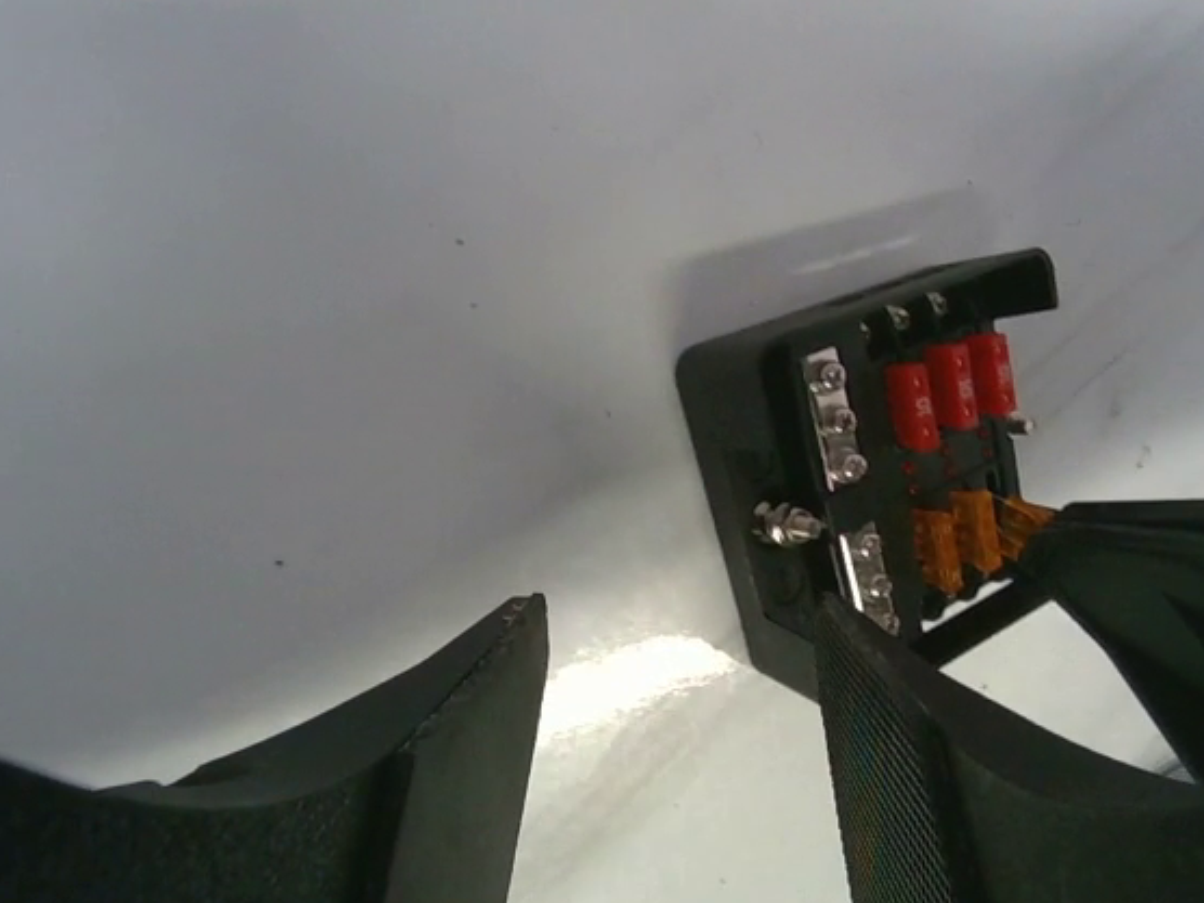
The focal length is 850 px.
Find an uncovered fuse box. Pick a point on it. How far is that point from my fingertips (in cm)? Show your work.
Where the fingertips would meet: pixel (644, 605), depth ≈ 15.0 cm
Uncovered fuse box: pixel (856, 423), depth ≈ 18.8 cm
Ahead = object depth − fingertip depth = 18.8 − 15.0 = 3.8 cm
Right of the fingertips ≈ 4.5 cm
Down from the fingertips ≈ -3.6 cm
Total distance = √(ahead² + right² + down²) = √(3.8² + 4.5² + (-3.6)²) = 6.9 cm
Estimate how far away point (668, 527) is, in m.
0.196
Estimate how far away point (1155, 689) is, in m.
0.181
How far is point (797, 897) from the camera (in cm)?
23.1
